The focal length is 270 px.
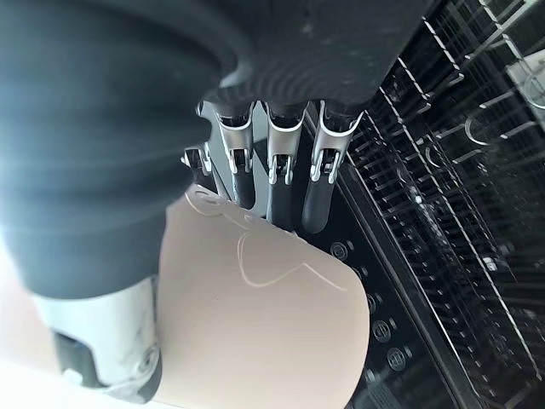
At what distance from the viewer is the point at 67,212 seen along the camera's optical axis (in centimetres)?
4.7

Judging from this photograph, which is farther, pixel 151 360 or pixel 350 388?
pixel 350 388

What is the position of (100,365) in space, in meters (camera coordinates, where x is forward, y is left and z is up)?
(0.062, 0.036, -0.034)

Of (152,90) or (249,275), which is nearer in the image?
(152,90)

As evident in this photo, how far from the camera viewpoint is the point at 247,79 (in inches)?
2.65

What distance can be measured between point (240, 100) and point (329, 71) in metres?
0.025

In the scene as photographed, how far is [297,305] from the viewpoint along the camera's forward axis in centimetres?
10.1

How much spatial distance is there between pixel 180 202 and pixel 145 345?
45 mm

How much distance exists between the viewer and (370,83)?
75 millimetres

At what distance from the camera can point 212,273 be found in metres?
0.087

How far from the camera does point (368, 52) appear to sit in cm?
6.4

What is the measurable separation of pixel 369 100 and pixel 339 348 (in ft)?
0.288

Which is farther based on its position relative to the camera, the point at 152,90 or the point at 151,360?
the point at 151,360

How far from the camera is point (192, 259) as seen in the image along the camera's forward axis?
8.6 centimetres

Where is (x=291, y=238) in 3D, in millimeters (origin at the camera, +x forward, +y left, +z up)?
(117, -14, -9)

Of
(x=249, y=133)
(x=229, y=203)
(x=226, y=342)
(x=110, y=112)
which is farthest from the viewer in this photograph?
(x=249, y=133)

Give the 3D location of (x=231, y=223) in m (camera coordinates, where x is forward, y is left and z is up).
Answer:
(0.100, 0.011, -0.002)

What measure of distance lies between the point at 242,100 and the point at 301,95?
0.017 m

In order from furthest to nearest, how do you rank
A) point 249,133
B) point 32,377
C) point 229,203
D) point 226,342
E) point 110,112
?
point 249,133
point 229,203
point 226,342
point 32,377
point 110,112

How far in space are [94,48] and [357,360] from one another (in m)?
0.117

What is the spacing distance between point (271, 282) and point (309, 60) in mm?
71

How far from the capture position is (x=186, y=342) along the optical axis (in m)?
0.080

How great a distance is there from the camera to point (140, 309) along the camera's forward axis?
0.063 m
